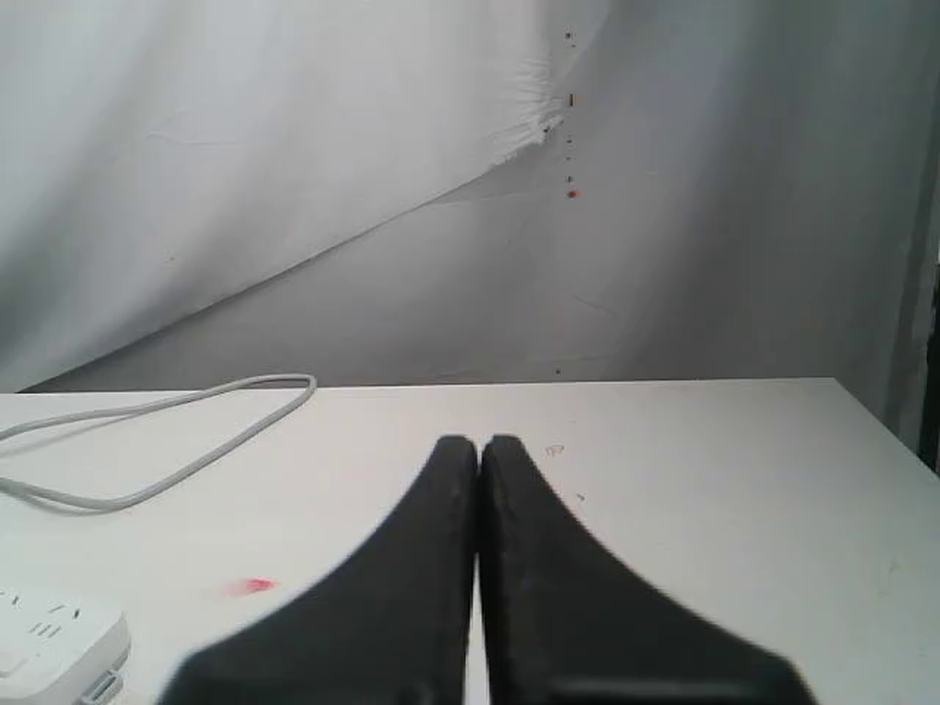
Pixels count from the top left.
- Up/down to aim the gripper at the power strip at pixel (52, 635) (camera frame): down
- range to the power strip at pixel (52, 635): 14.8 inches
- the power strip at pixel (52, 635) offset from gripper (L/R): 8.4 inches left
